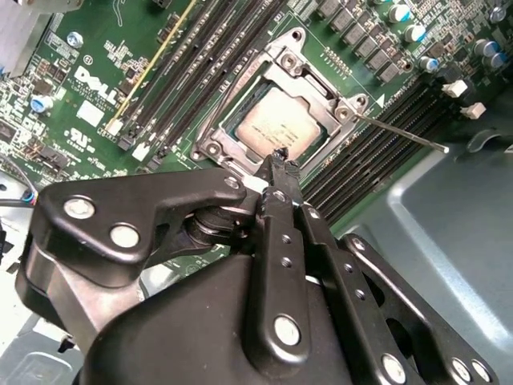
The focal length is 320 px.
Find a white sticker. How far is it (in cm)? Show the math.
Location: (90, 112)
Endpoints: (80, 107), (100, 120)
Span in the image = √((100 - 80)² + (120 - 107)²) = 24 px
Physical span ≈ 1.4 cm
Distance = focal length × physical span / span in the image = 320 × 1.4 / 24 = 18.7 cm
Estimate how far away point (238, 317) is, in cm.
6.9
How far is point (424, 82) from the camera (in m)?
0.185
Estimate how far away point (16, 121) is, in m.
0.196
